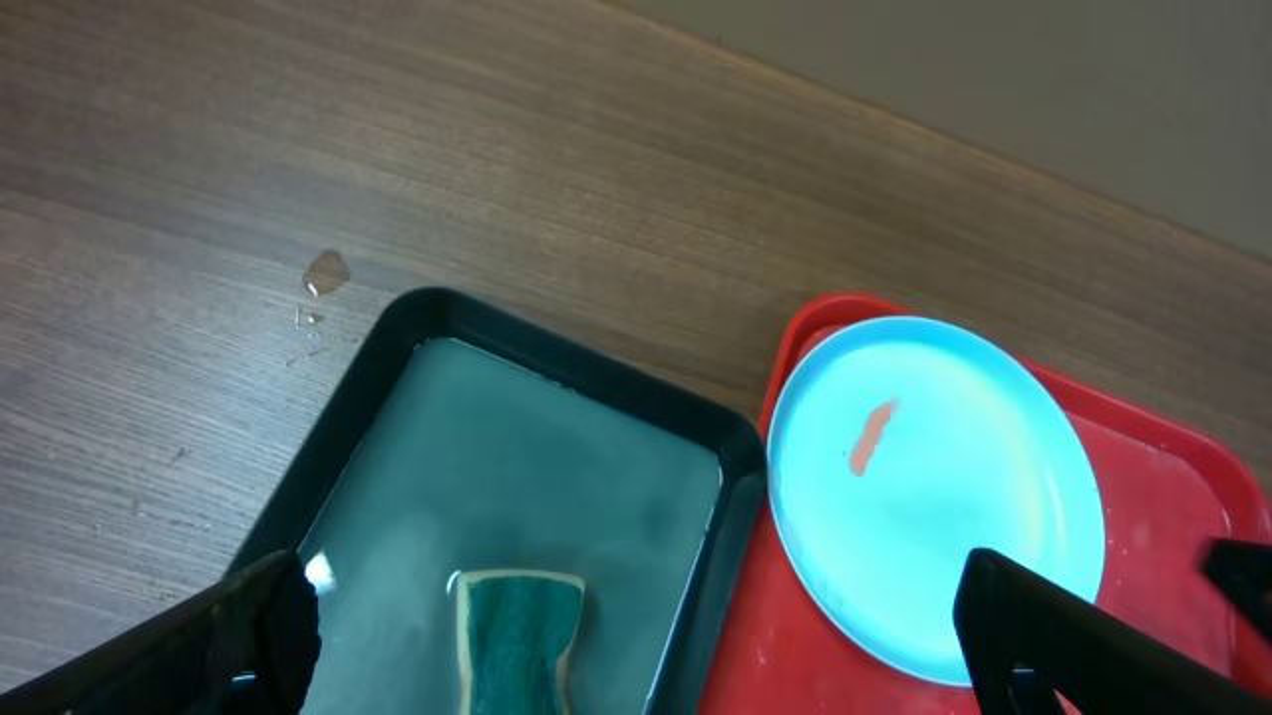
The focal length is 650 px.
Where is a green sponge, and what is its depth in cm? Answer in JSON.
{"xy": [519, 604], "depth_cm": 26.5}
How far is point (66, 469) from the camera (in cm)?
27.6
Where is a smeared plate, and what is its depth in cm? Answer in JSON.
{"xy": [974, 479], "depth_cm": 34.9}
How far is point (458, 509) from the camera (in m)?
0.298
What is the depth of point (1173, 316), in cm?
42.7
